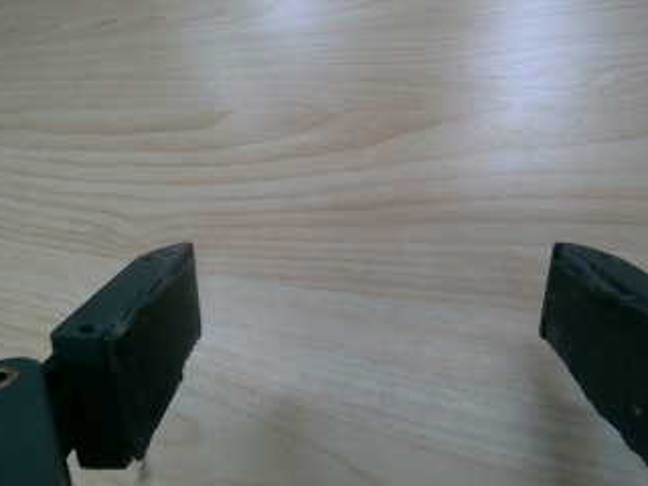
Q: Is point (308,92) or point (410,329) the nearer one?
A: Point (410,329).
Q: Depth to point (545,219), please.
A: ~132 mm.
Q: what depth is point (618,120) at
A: ~149 mm.
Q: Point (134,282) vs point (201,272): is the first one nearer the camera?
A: Yes.
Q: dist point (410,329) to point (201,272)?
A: ~72 mm.
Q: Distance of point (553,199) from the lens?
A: ~136 mm.
